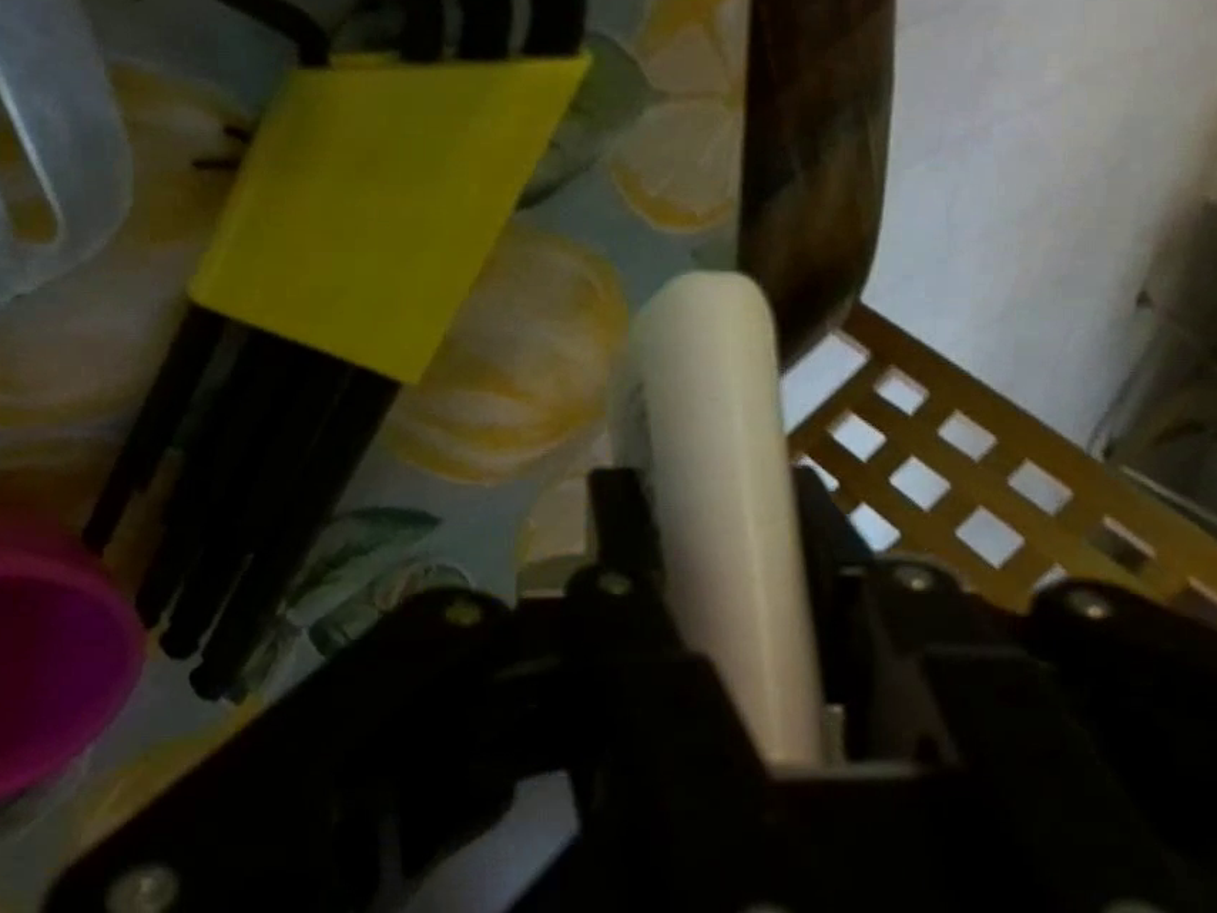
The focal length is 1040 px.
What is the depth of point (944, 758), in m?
0.095
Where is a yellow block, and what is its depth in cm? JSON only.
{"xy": [396, 148], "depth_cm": 19.2}
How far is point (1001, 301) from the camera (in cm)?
193.8
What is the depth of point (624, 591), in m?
0.125
